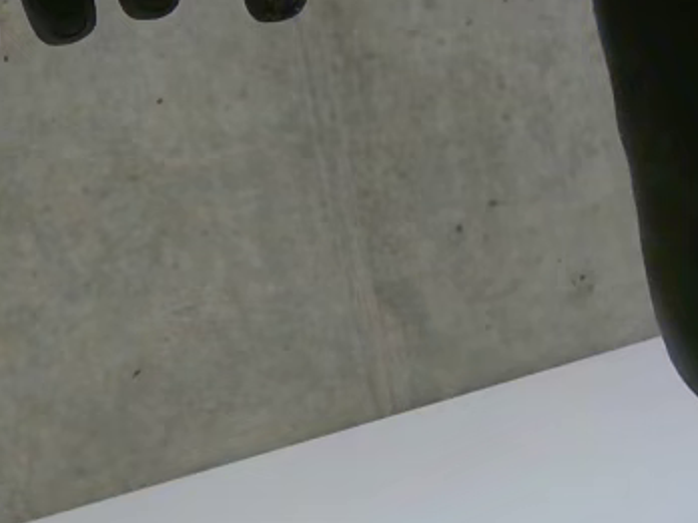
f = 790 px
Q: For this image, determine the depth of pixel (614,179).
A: 29.9 inches.
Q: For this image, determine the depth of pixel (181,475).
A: 26.7 inches.
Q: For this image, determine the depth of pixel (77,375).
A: 25.4 inches.
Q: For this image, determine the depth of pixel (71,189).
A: 24.5 inches.
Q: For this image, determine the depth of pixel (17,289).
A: 24.5 inches.
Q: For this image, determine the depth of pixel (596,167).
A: 29.6 inches.
